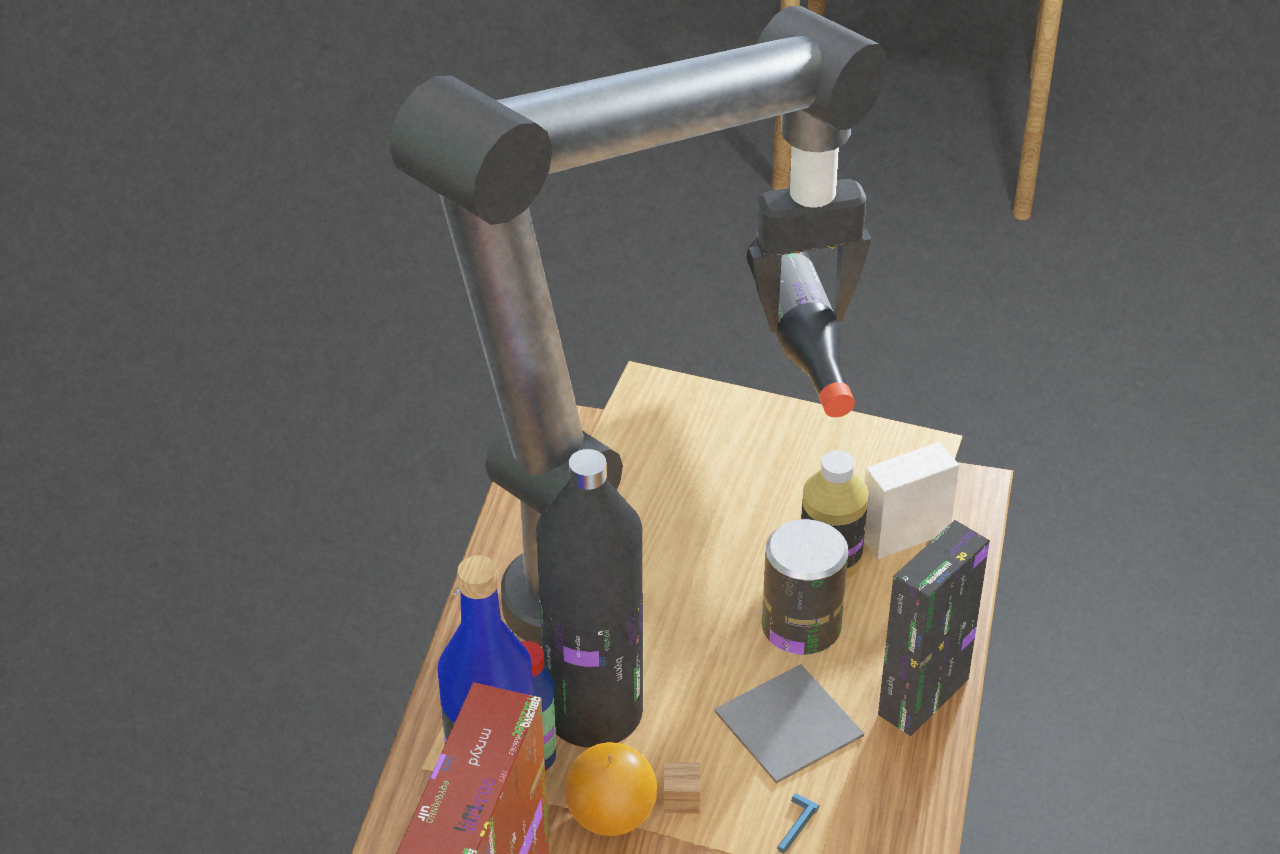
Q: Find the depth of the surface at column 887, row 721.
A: Roughly 2.01 m.
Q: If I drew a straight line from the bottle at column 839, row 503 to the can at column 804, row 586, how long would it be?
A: Roughly 0.11 m.
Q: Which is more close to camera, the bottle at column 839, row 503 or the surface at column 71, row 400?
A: The bottle at column 839, row 503.
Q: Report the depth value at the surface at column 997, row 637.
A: Roughly 2.88 m.
